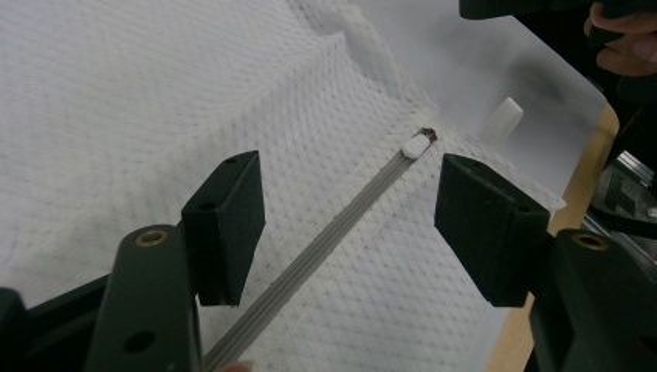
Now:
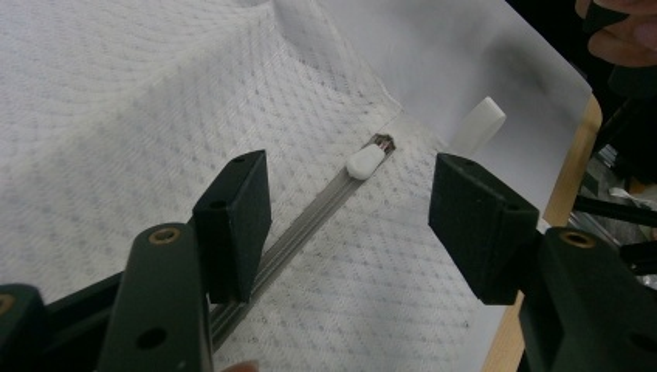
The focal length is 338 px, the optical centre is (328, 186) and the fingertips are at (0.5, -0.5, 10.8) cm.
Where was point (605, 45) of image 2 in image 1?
[610, 60]
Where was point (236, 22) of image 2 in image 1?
[317, 47]
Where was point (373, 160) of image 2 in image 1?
[421, 144]
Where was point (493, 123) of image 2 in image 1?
[513, 116]
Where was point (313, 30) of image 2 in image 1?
[374, 51]
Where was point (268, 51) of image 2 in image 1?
[341, 67]
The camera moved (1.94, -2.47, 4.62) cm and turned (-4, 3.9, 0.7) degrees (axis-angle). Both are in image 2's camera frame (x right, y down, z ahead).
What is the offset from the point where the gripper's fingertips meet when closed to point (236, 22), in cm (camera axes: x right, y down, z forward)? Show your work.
In image 1: (317, 47)
Lens distortion: small
Without the rotation = (317, 47) rotated by (4, -3.9, -0.7) degrees = (291, 18)
Parallax in x = 291 - 236 = 55 px
Pixels from centre = 291 - 328 = -37 px
Depth = (focal length × move right - pixels from centre × move ahead) / parallax = (338 × 1.94 - (-37) × 4.62) / 55 = (655.72 - (-170.94)) / 55 = 826.66 / 55 = 15.0 cm
Right of the camera = (x - centre x) × depth / focal length = (236 - 328) × 15.0 / 338 = -4.1 cm
Down from the camera = (y - centre y) × depth / focal length = (22 - 186) × 15.0 / 338 = -7.3 cm
From the fingertips = (right, down, depth) - fingertips = (-4.1, -7.3, 15.0) - (0.5, -0.5, 10.8) = (-4.6, -6.8, 4.2) cm
Is that point where the fingertips would close? no
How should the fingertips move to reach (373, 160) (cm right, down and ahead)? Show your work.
In image 1: (421, 144)
Lens distortion: small
Without the rotation = (421, 144) rotated by (4, -3.9, -0.7) degrees = (397, 120)
Parallax in y = 120 - 160 = -40 px
Pixels from centre = 120 - 186 = -66 px
Depth = (focal length × move down - pixels from centre × move ahead) / parallax = (338 × (-2.47) - (-66) × 4.62) / (-40) = (-834.86 - (-304.92)) / (-40) = -529.94 / (-40) = 13.2 cm
Right of the camera = (x - centre x) × depth / focal length = (373 - 328) × 13.2 / 338 = 1.8 cm
Down from the camera = (y - centre y) × depth / focal length = (160 - 186) × 13.2 / 338 = -1.0 cm
From the fingertips = (right, down, depth) - fingertips = (1.8, -1.0, 13.2) - (0.5, -0.5, 10.8) = (1.3, -0.5, 2.4) cm
Is that point where the fingertips would close? no
